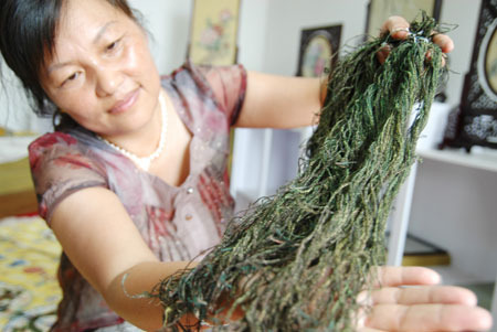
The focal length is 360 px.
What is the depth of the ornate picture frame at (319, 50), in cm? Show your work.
Endpoints: (319, 26), (319, 76)
Real size ≈ 24.6 cm
Apparent size = 76 - 26 = 50 px
Depth = focal length × real size / apparent size = 360 × 24.6 / 50 = 177.1 cm
